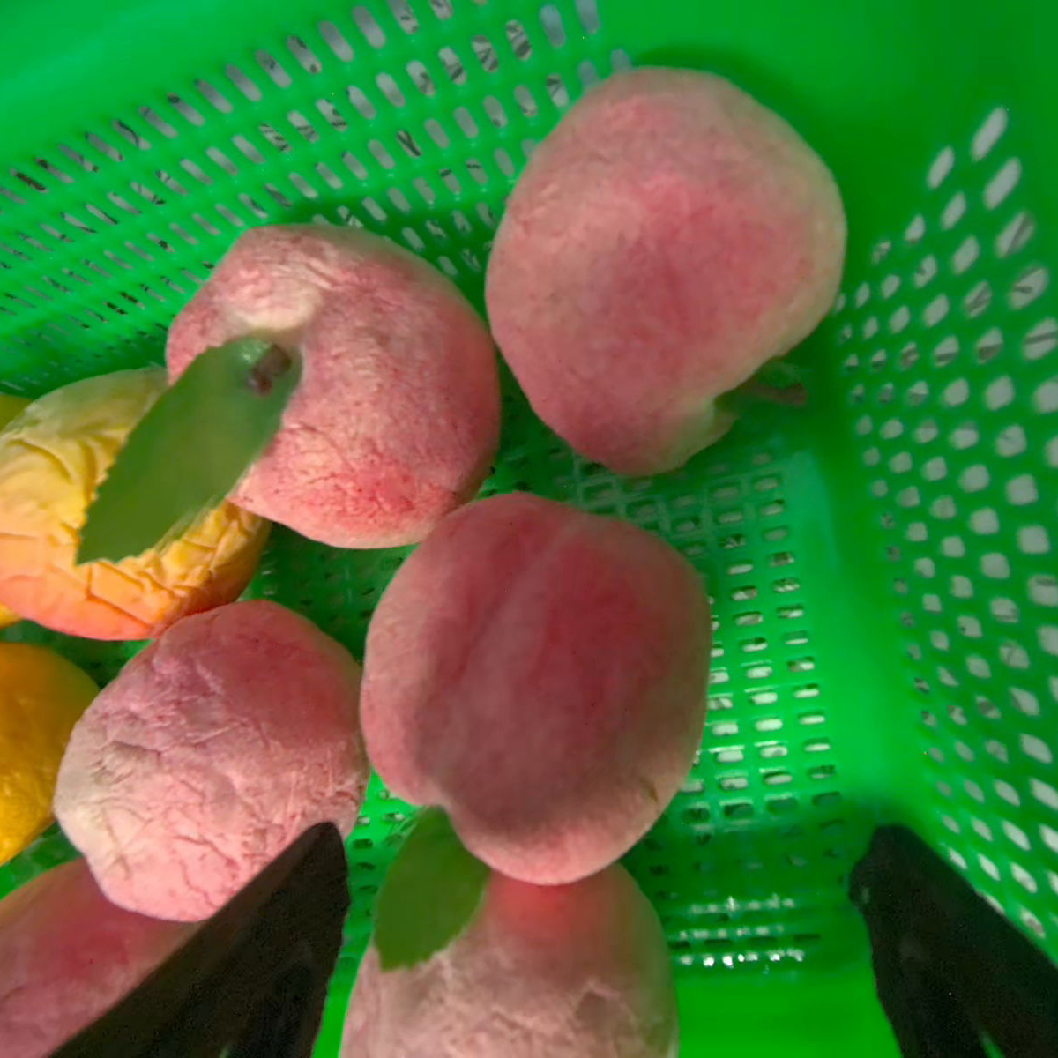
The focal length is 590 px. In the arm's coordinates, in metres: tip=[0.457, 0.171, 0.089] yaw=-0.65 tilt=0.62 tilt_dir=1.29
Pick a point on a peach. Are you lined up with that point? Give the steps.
Peach: pixel (547, 736)
Going straight down, the gripper lands at: (622, 848)
Offset right in the image ~ -0.011 m
Offset up in the image ~ 0.018 m
Image right, in the arm's axes = (cos(yaw), sin(yaw)) = (cos(-0.65), sin(-0.65)) = (0.796, -0.605)
Image up, in the arm's axes = (-sin(yaw), cos(yaw)) = (0.605, 0.796)
Move = offset right * image right + offset up * image up = -0.011 * (0.796, -0.605) + 0.018 * (0.605, 0.796) = (0.002, 0.021) m
Goal = tip + move = (0.457, 0.171) + (0.002, 0.021) = (0.459, 0.192) m
Distance to move = sqrt(0.002**2 + 0.021**2) = 0.021 m
Lined up (within 0.02 m)? 0.021 >= 0.02, so no
